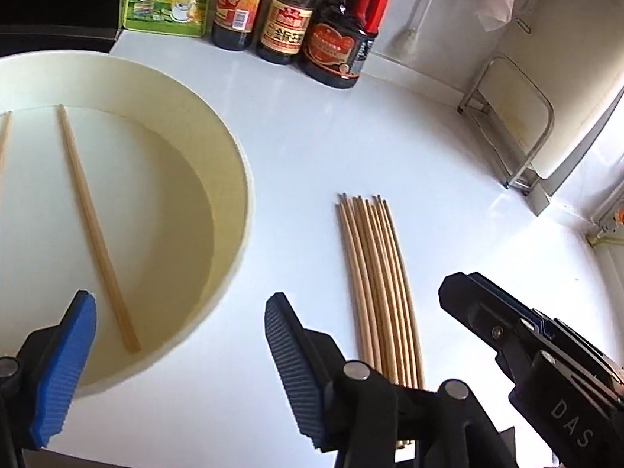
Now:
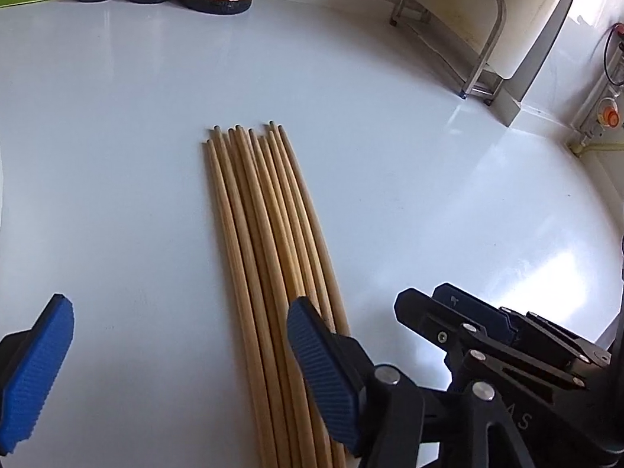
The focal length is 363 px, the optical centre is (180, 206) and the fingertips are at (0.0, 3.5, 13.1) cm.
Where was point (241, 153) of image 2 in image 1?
[363, 219]
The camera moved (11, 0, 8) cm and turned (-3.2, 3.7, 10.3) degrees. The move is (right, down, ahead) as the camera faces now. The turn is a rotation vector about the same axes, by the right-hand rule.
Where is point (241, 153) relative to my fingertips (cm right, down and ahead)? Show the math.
In image 1: (363, 219)
Lens distortion: too large to triangulate
Depth by eye: about 24.8 cm
Right of the camera = (x - centre x) * depth / focal length = (241 - 180) * 24.8 / 363 = 4.2 cm
Down from the camera = (y - centre y) * depth / focal length = (153 - 206) * 24.8 / 363 = -3.6 cm
Offset = (right, down, depth) - fingertips = (4.2, -3.6, 24.8) - (0.0, 3.5, 13.1) = (4.2, -7.1, 11.7) cm
Is that point where the fingertips would close? no
